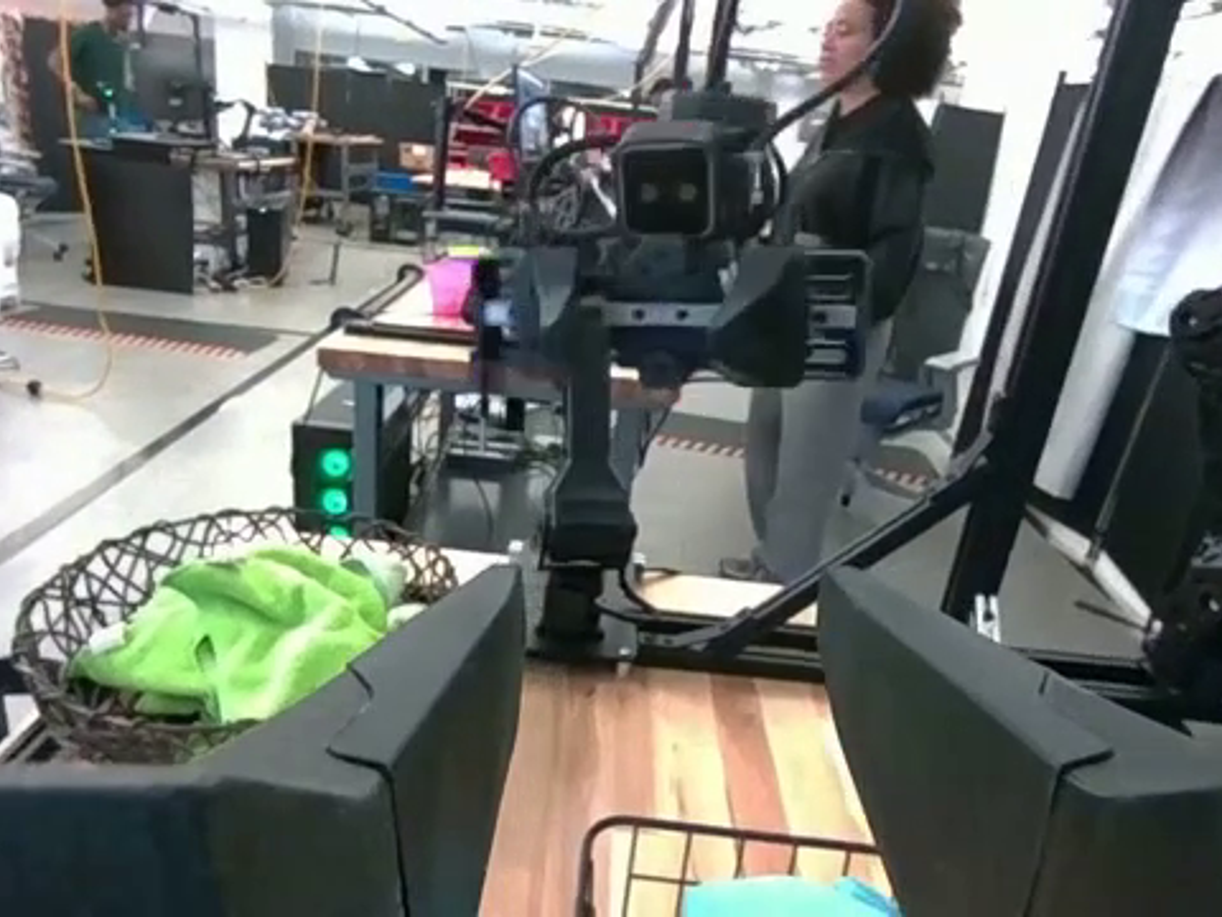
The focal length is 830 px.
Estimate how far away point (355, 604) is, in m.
0.61
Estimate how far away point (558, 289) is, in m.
0.36
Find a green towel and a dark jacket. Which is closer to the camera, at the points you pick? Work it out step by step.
Green towel: pixel (253, 625), depth ~ 57.0 cm
Dark jacket: pixel (859, 182), depth ~ 180.1 cm
Depths: 57.0 < 180.1
Answer: green towel
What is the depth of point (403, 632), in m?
0.08
